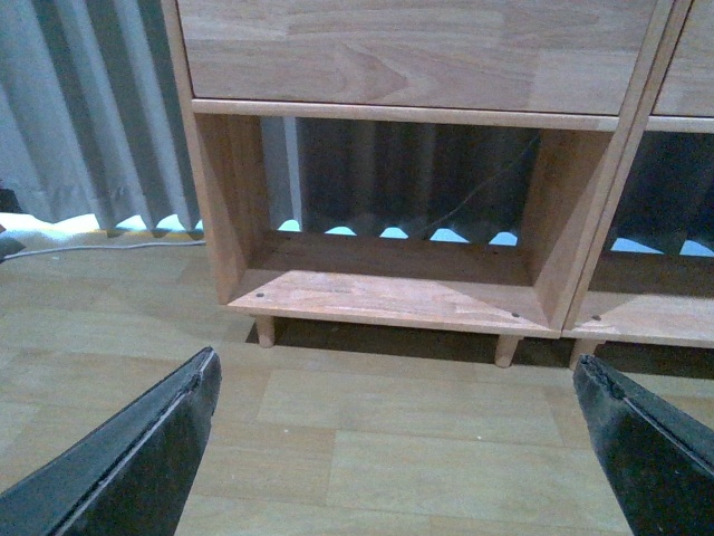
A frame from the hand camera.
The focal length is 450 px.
How far away does the wooden floor @ x=368, y=448 sit from the point where this was shot, in centimetres? Reply in plain English.
Along the camera's viewing axis, the wooden floor @ x=368, y=448 is 69.4 cm out.
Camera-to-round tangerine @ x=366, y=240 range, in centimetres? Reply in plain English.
No round tangerine in view, so I can't say.
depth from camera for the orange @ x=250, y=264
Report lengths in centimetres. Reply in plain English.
I can't spot any orange.
